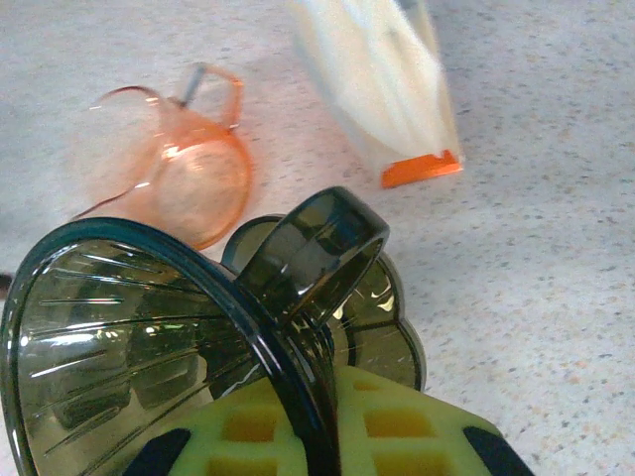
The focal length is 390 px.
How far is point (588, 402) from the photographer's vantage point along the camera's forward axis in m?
0.20

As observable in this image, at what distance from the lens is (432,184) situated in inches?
9.81

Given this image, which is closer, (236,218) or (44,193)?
(236,218)

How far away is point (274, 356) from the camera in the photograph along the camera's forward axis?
0.06 metres

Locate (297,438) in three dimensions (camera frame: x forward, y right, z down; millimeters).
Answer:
(61, -3, 31)

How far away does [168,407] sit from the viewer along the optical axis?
0.13m

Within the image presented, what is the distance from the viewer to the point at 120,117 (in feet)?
1.16

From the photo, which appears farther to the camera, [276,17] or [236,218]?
[276,17]

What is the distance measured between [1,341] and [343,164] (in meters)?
0.21

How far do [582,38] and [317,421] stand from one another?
287 millimetres

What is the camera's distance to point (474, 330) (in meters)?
0.22

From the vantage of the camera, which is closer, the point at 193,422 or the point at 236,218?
the point at 193,422

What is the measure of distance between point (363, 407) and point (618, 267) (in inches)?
8.13

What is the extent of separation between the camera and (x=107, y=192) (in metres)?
0.34

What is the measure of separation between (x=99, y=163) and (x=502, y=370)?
36.0 cm

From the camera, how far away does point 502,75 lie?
25.0 centimetres

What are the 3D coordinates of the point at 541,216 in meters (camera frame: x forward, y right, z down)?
(0.225, 0.130, -0.015)
